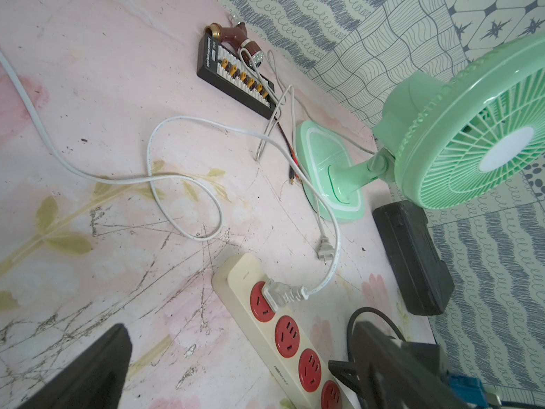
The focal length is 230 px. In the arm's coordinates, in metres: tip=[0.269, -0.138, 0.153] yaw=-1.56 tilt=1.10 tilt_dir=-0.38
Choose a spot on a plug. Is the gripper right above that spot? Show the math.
Plug: pixel (326, 249)
Spot straight below the gripper: (140, 337)
Gap right in the image ~ 0.269 m
Gap up in the image ~ 0.120 m
Image right, in the arm's axes = (cos(yaw), sin(yaw)) = (cos(-1.56), sin(-1.56)) = (0.011, -1.000)
Image up, in the arm's axes = (-sin(yaw), cos(yaw)) = (1.000, 0.011)
Move = gap right * image right + gap up * image up = 0.269 * (0.011, -1.000) + 0.120 * (1.000, 0.011) = (0.123, -0.268) m
Target = tip + move = (0.269, -0.138) + (0.123, -0.268) = (0.392, -0.406) m
Distance to move = sqrt(0.123**2 + (-0.268)**2) = 0.295 m
Lined up (within 0.02 m)? 0.295 >= 0.02, so no
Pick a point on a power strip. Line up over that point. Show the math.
Power strip: pixel (286, 351)
Spot straight below the gripper: (140, 337)
Gap right in the image ~ 0.139 m
Gap up in the image ~ -0.012 m
Image right, in the arm's axes = (cos(yaw), sin(yaw)) = (cos(-1.56), sin(-1.56)) = (0.011, -1.000)
Image up, in the arm's axes = (-sin(yaw), cos(yaw)) = (1.000, 0.011)
Move = gap right * image right + gap up * image up = 0.139 * (0.011, -1.000) + (-0.012) * (1.000, 0.011) = (-0.010, -0.139) m
Target = tip + move = (0.269, -0.138) + (-0.010, -0.139) = (0.259, -0.277) m
Distance to move = sqrt((-0.010)**2 + (-0.139)**2) = 0.139 m
Lined up to begin with (within 0.02 m)? 0.139 >= 0.02, so no
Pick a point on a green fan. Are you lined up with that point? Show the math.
Green fan: pixel (463, 132)
Spot straight below the gripper: (140, 337)
Gap right in the image ~ 0.241 m
Gap up in the image ~ 0.183 m
Image right, in the arm's axes = (cos(yaw), sin(yaw)) = (cos(-1.56), sin(-1.56)) = (0.011, -1.000)
Image up, in the arm's axes = (-sin(yaw), cos(yaw)) = (1.000, 0.011)
Move = gap right * image right + gap up * image up = 0.241 * (0.011, -1.000) + 0.183 * (1.000, 0.011) = (0.186, -0.239) m
Target = tip + move = (0.269, -0.138) + (0.186, -0.239) = (0.455, -0.377) m
Distance to move = sqrt(0.186**2 + (-0.239)**2) = 0.303 m
Lined up (within 0.02 m)? 0.303 >= 0.02, so no
